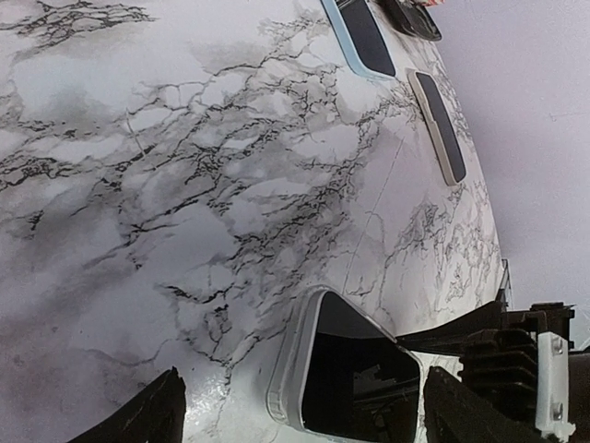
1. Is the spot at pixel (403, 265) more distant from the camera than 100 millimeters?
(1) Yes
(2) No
1
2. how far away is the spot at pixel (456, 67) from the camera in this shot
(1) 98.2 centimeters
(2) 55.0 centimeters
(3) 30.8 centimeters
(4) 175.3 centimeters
2
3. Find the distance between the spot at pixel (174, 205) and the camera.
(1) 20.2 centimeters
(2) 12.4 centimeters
2
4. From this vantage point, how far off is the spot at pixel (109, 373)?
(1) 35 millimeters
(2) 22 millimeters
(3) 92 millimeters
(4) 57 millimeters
3
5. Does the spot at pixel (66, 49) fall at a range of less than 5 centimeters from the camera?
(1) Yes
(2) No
2
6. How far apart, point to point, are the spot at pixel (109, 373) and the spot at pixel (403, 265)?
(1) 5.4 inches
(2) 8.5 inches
2
